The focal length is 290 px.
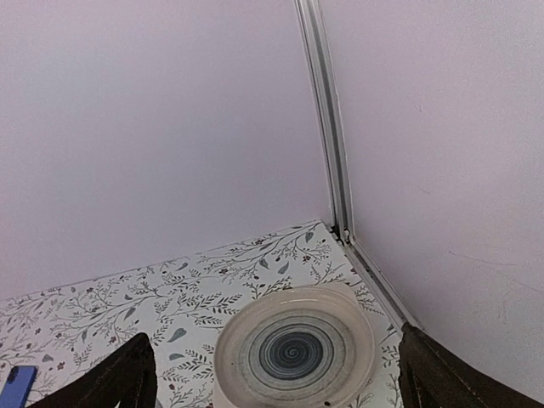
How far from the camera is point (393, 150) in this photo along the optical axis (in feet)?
1.06

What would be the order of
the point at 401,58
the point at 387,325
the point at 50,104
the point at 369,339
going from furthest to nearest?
1. the point at 50,104
2. the point at 387,325
3. the point at 369,339
4. the point at 401,58

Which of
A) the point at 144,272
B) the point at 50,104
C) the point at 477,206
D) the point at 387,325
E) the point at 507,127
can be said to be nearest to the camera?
the point at 507,127

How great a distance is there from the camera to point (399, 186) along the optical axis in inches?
13.12

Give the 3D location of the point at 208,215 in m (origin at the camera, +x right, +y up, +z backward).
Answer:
(-0.118, -0.024, -0.522)

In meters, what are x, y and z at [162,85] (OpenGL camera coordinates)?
(-0.178, 0.188, -0.418)

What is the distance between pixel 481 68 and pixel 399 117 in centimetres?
13.4

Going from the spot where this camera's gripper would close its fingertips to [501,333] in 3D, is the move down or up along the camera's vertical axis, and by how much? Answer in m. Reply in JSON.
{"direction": "down", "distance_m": 0.066}

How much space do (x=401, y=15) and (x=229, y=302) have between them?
42.3 cm

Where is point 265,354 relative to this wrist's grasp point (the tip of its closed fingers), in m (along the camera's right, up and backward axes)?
(-0.010, -0.125, -0.212)

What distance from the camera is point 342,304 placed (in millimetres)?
337

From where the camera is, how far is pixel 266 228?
554 mm

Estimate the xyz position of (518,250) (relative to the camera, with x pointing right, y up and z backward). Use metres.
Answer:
(0.184, -0.036, -0.161)

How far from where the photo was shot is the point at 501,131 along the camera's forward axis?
0.16 metres

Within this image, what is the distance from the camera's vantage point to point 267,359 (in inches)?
11.79

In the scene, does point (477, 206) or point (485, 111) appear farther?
point (477, 206)

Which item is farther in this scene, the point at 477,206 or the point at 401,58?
the point at 401,58

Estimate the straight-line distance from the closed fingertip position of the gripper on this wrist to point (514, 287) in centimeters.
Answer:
20.6

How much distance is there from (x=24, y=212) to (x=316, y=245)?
0.59 meters

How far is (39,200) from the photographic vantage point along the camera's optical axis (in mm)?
441

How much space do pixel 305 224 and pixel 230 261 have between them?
0.16 meters

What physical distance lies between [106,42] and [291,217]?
459 millimetres

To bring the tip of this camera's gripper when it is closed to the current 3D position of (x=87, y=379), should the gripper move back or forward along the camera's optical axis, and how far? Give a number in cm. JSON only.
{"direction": "back", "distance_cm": 3.5}

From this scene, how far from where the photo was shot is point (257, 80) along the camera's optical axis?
0.44m

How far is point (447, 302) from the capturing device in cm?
27.2

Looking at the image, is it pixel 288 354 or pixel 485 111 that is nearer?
pixel 485 111

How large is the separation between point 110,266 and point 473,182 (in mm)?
620
